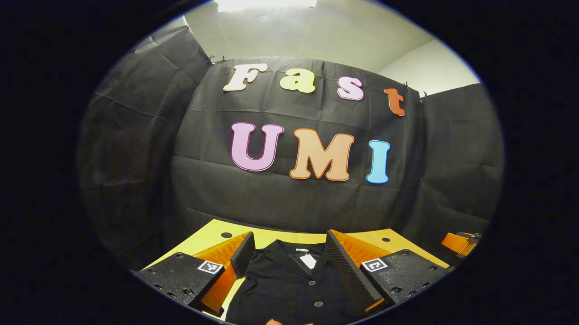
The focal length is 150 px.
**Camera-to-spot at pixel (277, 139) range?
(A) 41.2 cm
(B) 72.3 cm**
B

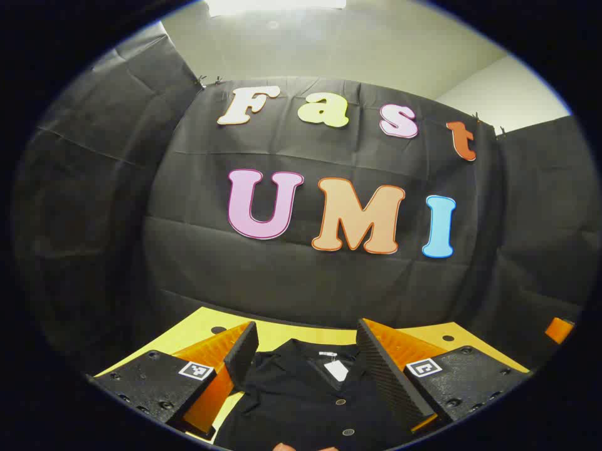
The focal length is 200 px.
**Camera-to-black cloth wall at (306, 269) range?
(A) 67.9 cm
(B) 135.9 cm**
A

